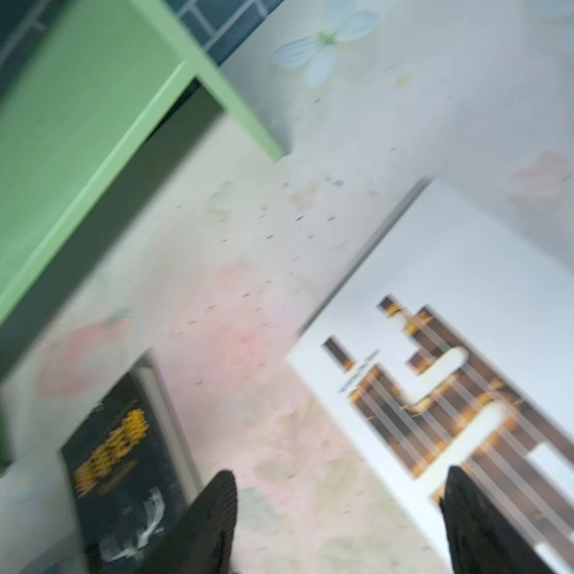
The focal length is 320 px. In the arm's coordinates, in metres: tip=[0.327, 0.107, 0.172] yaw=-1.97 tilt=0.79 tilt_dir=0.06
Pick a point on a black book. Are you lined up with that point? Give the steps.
Black book: at (130, 469)
Spot straight below the gripper: (420, 420)
Offset right in the image ≈ -0.279 m
Offset up in the image ≈ -0.051 m
Image right, in the arm's axes = (cos(yaw), sin(yaw)) = (cos(-1.97), sin(-1.97)) = (-0.389, -0.921)
Image up, in the arm's axes = (-sin(yaw), cos(yaw)) = (0.921, -0.389)
Move = offset right * image right + offset up * image up = -0.279 * (-0.389, -0.921) + (-0.051) * (0.921, -0.389) = (0.062, 0.277) m
Target = tip + move = (0.327, 0.107) + (0.062, 0.277) = (0.389, 0.384) m
Length of the move = sqrt(0.062^2 + 0.277^2) = 0.284 m
Lined up (within 0.02 m)? 0.284 >= 0.02, so no
